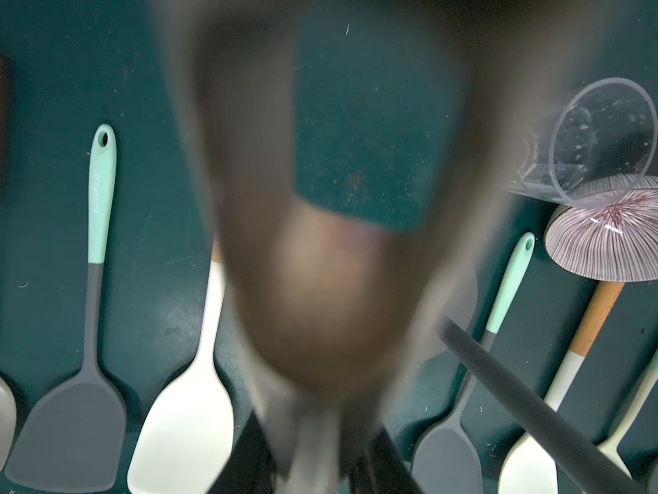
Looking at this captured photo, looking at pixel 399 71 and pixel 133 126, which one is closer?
pixel 133 126

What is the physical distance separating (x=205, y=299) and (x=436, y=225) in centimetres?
24.5

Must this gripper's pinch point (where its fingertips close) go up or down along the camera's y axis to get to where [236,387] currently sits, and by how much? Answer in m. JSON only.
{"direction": "down", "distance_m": 0.095}

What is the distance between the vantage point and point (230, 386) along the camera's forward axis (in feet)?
0.98

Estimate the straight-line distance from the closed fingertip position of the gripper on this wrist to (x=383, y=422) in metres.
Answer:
0.29

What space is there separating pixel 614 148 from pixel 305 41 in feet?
0.85

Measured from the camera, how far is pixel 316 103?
247 mm

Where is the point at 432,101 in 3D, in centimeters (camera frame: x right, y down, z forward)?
(9.7, -12.9, 26.5)

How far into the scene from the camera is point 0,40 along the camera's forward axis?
19.6cm

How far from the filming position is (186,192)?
24.5cm

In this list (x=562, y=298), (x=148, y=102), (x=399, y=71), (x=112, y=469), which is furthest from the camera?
(x=562, y=298)

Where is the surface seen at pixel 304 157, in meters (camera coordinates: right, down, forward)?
(-0.024, -0.079, 0.256)

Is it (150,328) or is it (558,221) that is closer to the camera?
(150,328)

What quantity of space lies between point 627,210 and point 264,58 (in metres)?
0.36

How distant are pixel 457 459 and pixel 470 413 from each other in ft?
0.19

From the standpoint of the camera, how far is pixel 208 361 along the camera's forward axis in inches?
10.96

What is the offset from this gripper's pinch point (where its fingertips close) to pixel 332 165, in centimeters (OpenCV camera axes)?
(0.8, -12.0, 16.6)

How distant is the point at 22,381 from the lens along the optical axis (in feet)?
0.85

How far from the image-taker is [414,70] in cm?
25.6

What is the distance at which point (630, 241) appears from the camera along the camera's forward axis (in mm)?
287

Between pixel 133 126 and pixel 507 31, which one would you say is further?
pixel 507 31

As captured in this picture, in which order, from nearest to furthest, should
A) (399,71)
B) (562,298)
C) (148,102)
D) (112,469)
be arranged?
1. (148,102)
2. (399,71)
3. (112,469)
4. (562,298)

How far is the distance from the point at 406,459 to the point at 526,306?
22.5 centimetres

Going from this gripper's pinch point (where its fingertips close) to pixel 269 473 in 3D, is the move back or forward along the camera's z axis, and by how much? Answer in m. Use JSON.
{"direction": "back", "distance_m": 0.035}

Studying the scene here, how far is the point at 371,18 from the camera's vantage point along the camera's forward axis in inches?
9.42

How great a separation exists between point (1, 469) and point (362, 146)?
47.2 centimetres

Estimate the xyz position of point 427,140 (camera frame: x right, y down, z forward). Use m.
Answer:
(0.095, -0.097, 0.273)
